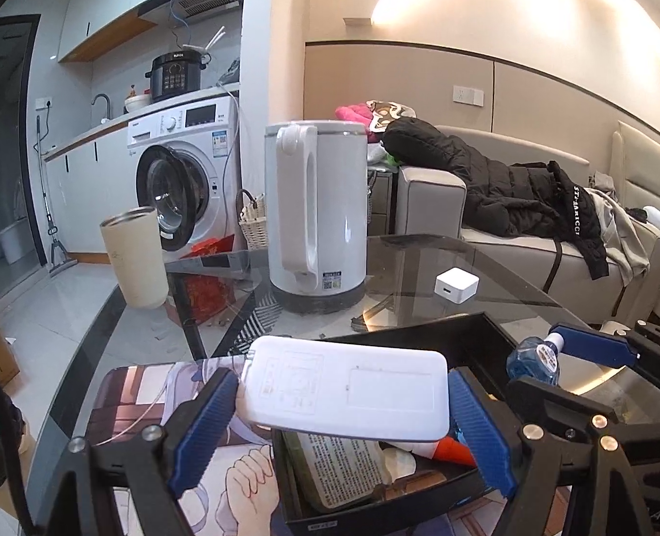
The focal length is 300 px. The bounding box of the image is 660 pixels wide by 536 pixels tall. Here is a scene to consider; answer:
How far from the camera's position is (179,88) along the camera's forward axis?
1094mm

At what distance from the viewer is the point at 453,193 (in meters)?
0.811

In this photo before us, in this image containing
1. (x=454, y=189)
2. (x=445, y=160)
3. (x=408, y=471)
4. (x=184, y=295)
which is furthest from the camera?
(x=445, y=160)

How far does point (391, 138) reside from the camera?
1025mm

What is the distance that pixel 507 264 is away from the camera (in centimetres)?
86.6

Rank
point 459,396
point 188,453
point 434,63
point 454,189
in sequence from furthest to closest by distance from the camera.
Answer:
point 434,63, point 454,189, point 459,396, point 188,453

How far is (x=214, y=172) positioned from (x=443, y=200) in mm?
883

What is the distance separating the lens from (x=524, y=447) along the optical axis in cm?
5.7

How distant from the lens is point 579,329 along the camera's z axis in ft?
0.403

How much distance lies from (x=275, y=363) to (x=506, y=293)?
0.404m

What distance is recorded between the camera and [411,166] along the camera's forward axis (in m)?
1.076

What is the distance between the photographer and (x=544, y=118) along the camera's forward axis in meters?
1.204

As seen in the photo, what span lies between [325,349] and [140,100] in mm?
1654

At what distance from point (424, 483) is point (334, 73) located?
66.79 inches

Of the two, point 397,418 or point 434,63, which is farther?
point 434,63

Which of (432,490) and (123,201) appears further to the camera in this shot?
(123,201)

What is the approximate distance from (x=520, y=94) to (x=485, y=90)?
21.7cm

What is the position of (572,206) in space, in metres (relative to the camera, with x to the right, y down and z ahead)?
(0.909, -0.254, 0.836)

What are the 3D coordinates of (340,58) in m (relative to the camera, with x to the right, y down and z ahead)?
(0.043, -1.132, 1.316)

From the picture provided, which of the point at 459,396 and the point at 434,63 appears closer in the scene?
the point at 459,396

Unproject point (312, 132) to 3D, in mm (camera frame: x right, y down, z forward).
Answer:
(-20, -142, 290)

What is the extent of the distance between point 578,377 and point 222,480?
1.180 ft

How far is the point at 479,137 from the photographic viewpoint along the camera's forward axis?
4.198 feet
